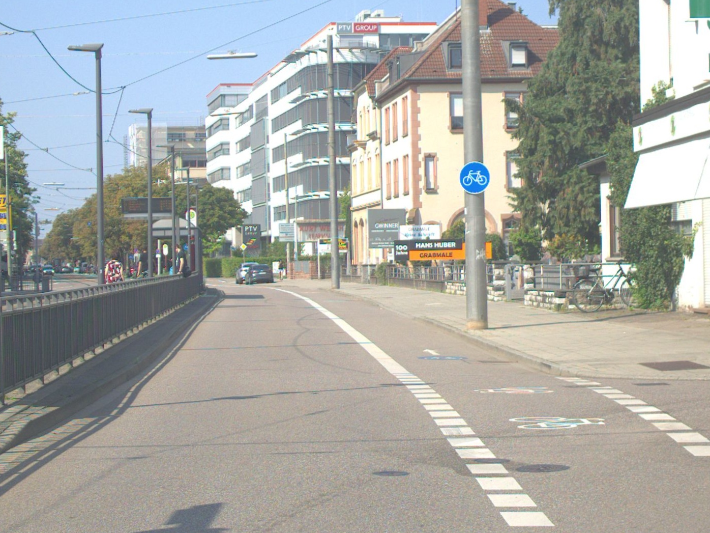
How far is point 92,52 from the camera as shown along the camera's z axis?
27.1 m

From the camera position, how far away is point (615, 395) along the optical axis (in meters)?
17.5

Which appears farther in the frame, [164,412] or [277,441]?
[164,412]

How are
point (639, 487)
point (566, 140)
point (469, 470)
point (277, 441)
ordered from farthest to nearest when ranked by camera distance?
point (566, 140)
point (277, 441)
point (469, 470)
point (639, 487)

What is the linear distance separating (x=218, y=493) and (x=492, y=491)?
175cm

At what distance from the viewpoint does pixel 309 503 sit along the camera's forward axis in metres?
10.7

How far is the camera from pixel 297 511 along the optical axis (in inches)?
405

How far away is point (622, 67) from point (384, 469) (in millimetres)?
47289

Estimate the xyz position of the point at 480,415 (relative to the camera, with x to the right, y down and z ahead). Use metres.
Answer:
(1.12, 1.33, 15.64)

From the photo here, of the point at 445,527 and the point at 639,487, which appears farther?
the point at 639,487

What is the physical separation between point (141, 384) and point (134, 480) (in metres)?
8.82

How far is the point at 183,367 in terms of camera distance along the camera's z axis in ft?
77.4

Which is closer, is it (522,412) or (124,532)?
(124,532)

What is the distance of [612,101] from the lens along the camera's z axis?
57667 mm

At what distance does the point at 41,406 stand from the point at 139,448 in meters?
2.56

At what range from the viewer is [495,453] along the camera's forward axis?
13.0 m

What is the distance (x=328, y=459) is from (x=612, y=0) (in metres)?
48.2

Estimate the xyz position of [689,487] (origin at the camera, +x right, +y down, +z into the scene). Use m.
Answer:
(2.16, 1.42, 11.36)

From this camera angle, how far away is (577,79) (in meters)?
60.0

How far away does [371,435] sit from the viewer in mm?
14303

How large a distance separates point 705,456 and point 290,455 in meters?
3.04

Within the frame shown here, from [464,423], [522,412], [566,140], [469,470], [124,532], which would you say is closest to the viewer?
[124,532]

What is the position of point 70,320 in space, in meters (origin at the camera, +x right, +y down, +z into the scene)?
(-3.18, 0.60, 19.43)
